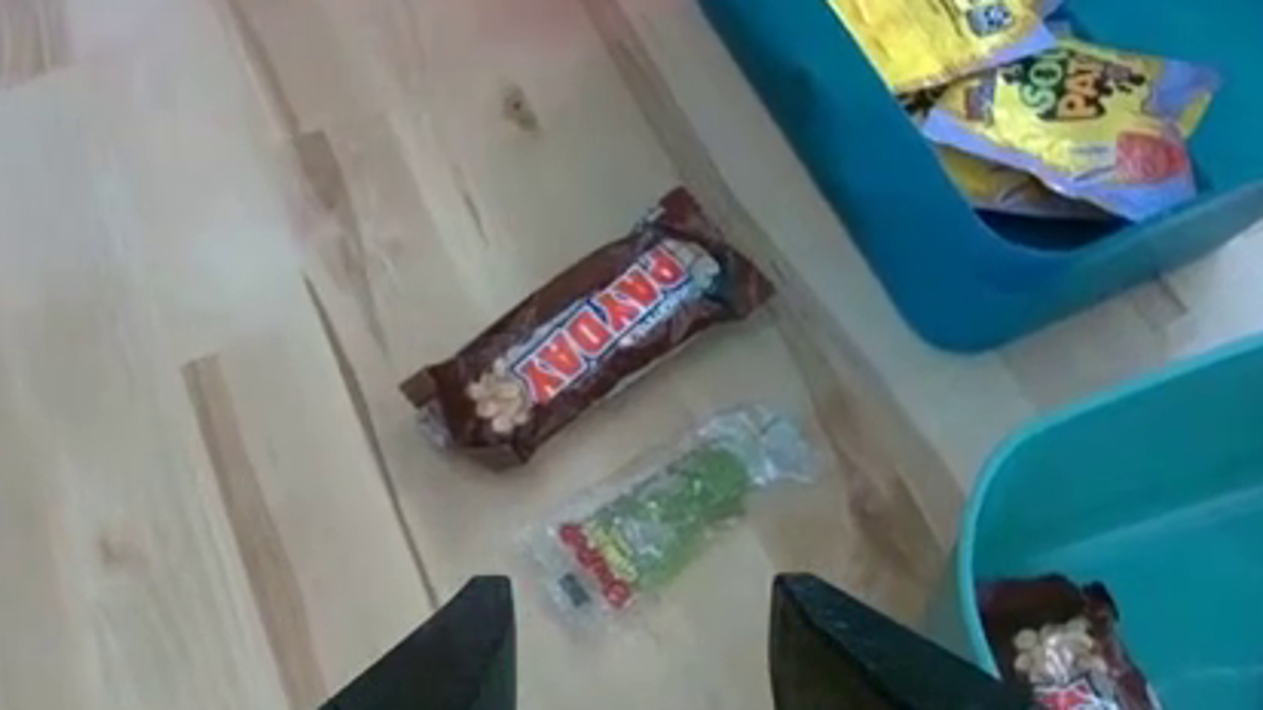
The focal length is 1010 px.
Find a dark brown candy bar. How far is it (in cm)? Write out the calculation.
Position in the image: (662, 283)
Edge pixels: (443, 443), (724, 242)
Size in the image = √((724 - 443)² + (443 - 242)²) = 345 px
Real size ≈ 9.6 cm
Depth = focal length · real size / size in the image = 1010 · 9.6 / 345 = 28.1 cm
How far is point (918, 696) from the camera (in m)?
0.08
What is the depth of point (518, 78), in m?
0.33
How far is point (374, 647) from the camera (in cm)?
26.4
